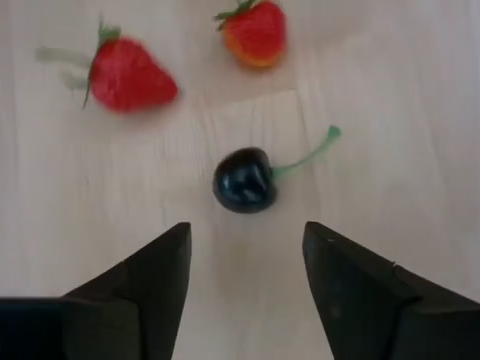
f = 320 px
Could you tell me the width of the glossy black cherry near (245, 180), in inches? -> Maybe 1.0 in.
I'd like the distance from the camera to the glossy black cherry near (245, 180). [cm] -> It's roughly 12.8 cm from the lens.
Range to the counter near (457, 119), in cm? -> Depth: 12.7 cm.
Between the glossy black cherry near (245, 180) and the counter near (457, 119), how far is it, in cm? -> Roughly 8.8 cm.
